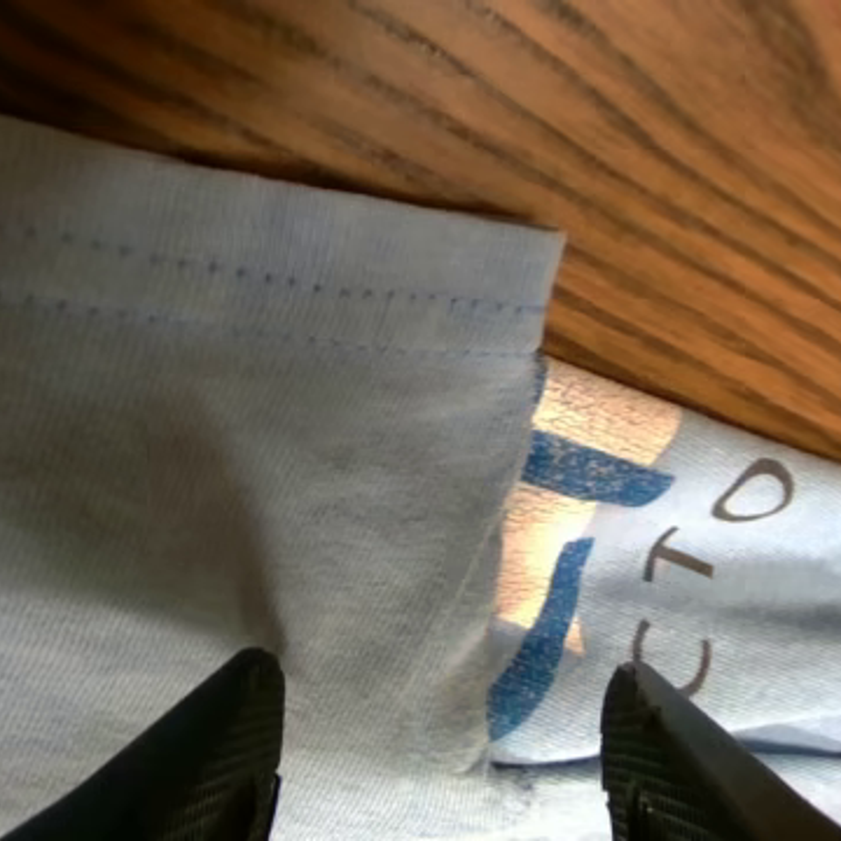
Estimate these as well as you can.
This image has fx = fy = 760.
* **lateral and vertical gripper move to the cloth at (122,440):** Left by 4 cm; up by 3 cm.
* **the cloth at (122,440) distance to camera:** 8 cm.
